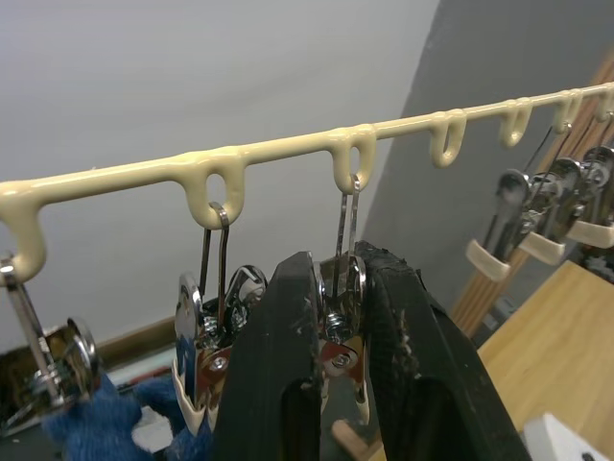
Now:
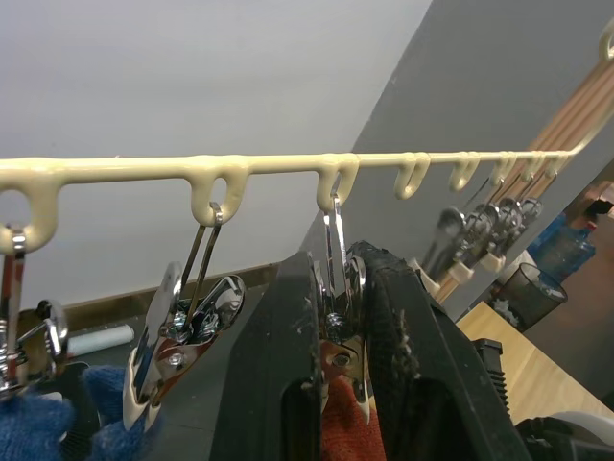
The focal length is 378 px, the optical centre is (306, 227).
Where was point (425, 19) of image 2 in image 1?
out of view
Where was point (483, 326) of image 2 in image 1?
[571, 288]
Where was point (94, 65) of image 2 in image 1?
[135, 97]
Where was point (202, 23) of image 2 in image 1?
[225, 33]
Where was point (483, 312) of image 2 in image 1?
[569, 274]
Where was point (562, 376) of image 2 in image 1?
out of view
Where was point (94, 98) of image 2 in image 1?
[141, 127]
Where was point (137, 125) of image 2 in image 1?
[183, 144]
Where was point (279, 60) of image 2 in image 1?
[306, 52]
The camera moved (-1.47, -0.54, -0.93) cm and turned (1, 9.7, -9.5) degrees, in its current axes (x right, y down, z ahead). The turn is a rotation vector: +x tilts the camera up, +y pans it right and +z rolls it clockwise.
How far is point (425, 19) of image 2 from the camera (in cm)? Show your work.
In image 1: out of view, so can't triangulate
Estimated depth ≈ 92.5 cm
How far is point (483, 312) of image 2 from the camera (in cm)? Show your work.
In image 1: (569, 274)
Lens distortion: small
With the camera's turn undone = (569, 274) rotated by (-1, -9.7, 9.5) degrees = (474, 310)
Disparity in x = 474 − 483 = -9 px, too small to triangulate
Estimated depth ≈ 56.1 cm
